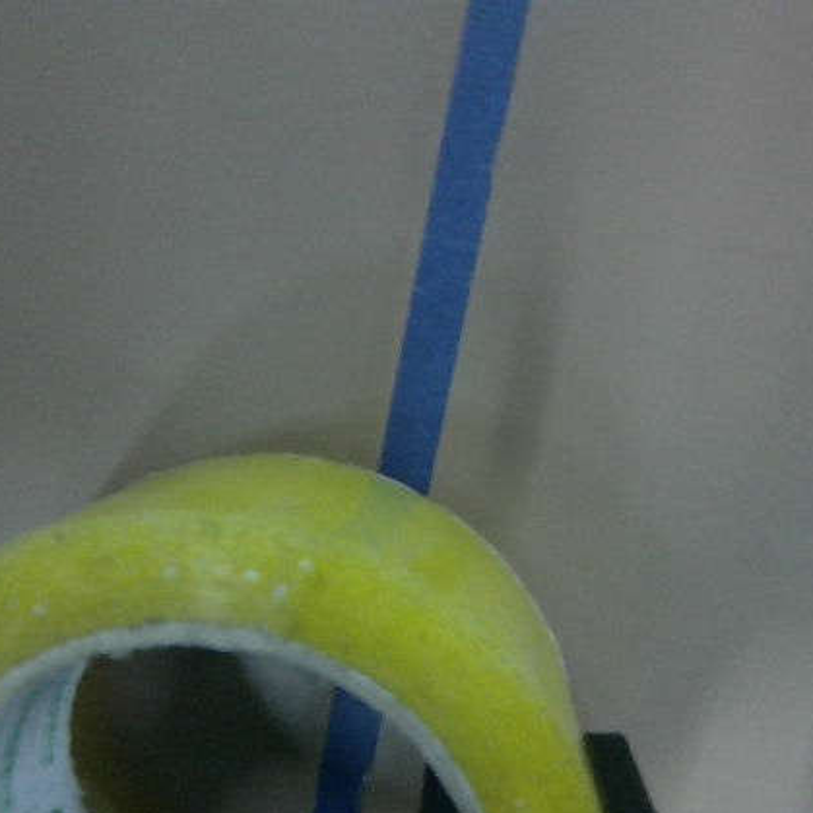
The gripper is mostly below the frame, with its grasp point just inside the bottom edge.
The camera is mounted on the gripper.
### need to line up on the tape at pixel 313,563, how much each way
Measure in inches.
1.2 to the left, 2.0 up

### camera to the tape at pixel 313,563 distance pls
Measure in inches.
4.3

